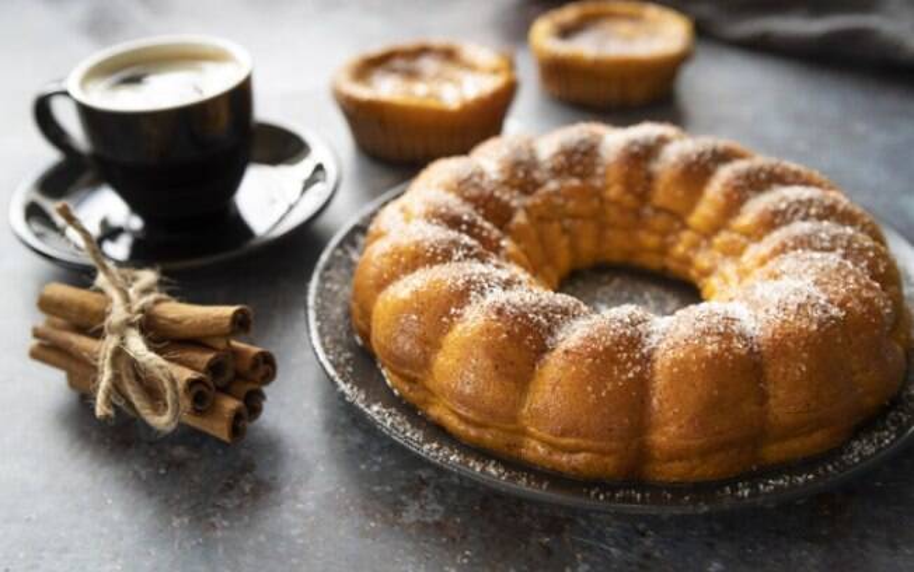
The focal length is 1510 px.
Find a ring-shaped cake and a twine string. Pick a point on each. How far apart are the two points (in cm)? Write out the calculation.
Ring-shaped cake: pixel (630, 359), depth ≈ 54.1 cm
Twine string: pixel (128, 342), depth ≈ 56.9 cm
Difference across the image ≈ 18.6 cm
Depth difference = 56.9 - 54.1 = 2.8 cm
Total distance = sqrt(difference across the image^2 + depth difference^2) = sqrt(18.6^2 + 2.8^2) = 18.8 cm
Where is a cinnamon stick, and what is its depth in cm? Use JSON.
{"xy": [156, 316], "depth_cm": 59.0}
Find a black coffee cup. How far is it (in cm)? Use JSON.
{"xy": [163, 126], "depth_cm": 65.5}
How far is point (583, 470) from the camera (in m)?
0.531
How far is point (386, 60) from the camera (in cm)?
81.5
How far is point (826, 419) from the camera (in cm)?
53.6
